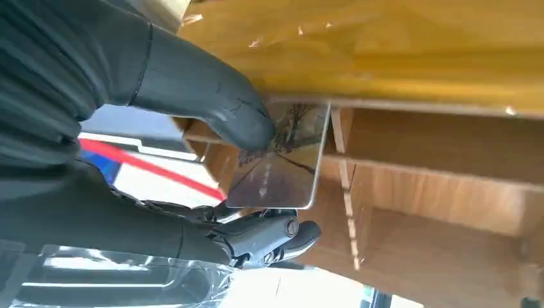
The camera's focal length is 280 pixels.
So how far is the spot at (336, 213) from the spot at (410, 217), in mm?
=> 68 millimetres
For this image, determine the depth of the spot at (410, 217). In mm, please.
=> 259 millimetres
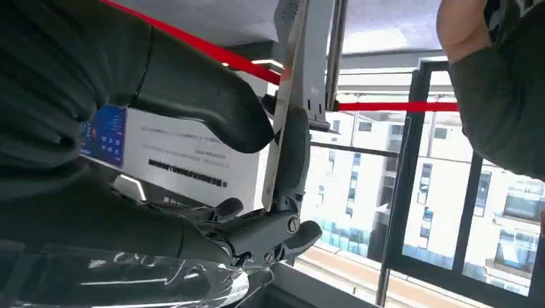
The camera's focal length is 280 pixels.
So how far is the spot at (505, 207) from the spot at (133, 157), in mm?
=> 5386 millimetres
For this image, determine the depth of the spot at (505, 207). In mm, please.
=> 2824 millimetres
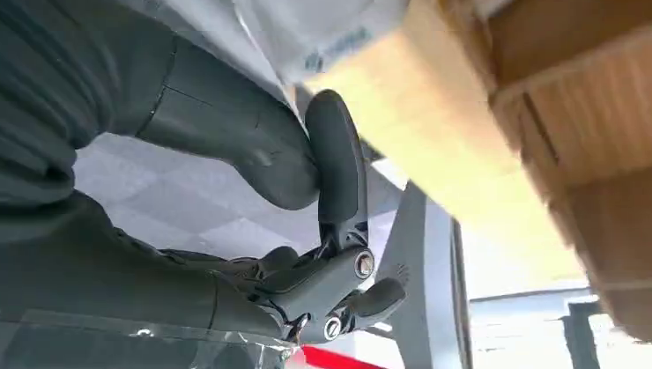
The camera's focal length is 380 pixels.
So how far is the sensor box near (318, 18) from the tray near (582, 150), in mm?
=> 134 millimetres
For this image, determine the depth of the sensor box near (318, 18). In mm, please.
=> 163 millimetres
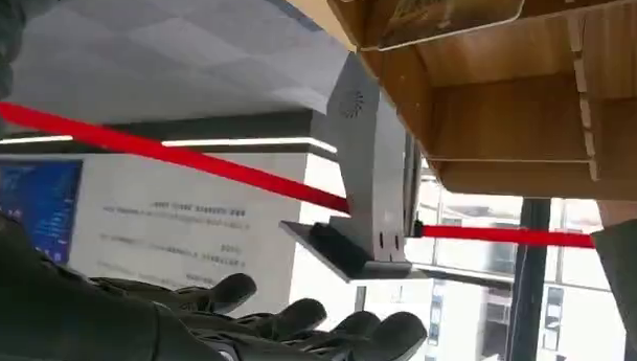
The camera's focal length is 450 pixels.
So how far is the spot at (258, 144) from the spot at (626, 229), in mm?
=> 3238 millimetres
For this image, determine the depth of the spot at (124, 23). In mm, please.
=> 2368 millimetres
